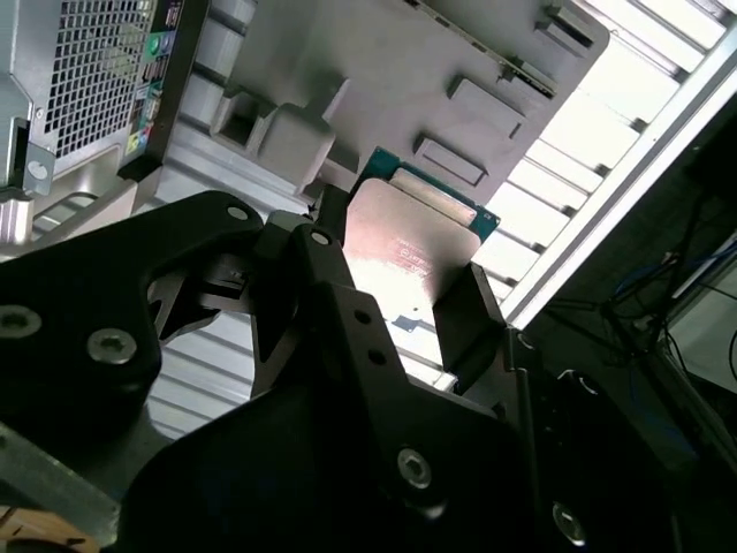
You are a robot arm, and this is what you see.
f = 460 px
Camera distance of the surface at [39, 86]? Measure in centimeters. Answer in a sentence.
By my estimate, the surface at [39, 86] is 19.5 centimeters from the camera.
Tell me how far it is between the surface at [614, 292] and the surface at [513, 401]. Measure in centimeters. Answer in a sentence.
The direct distance between the surface at [614, 292] and the surface at [513, 401] works out to 148.8 centimeters.
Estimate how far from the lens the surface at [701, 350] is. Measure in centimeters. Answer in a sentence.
Relative to the camera, the surface at [701, 350] sits at a depth of 133.1 centimeters.
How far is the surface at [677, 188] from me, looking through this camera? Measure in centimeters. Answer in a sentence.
From where the picture was taken, the surface at [677, 188] is about 121.9 centimeters away.
